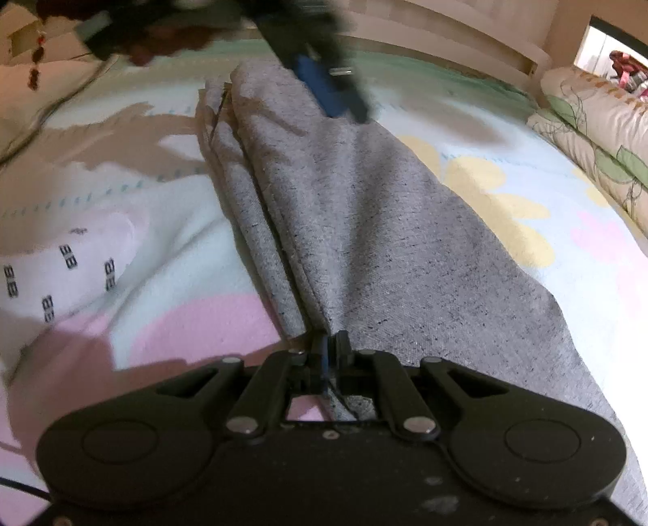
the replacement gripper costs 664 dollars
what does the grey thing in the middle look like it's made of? it looks like it's made of a soft, speckled fabric.
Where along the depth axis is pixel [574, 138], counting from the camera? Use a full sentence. Pixel [574, 138] lies at roughly 53.5 cm from the camera.
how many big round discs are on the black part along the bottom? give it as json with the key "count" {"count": 2}
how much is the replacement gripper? the replacement gripper costs 664 dollars.
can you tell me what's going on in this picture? a black gripper is at a folded grey garment lying on a bed with a pastel flower-print sheet, with another gripper tool reaching in from above.
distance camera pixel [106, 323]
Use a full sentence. The distance between the lens and pixel [106, 323] is 13.5 cm.
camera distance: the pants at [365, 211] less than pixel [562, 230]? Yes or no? Yes
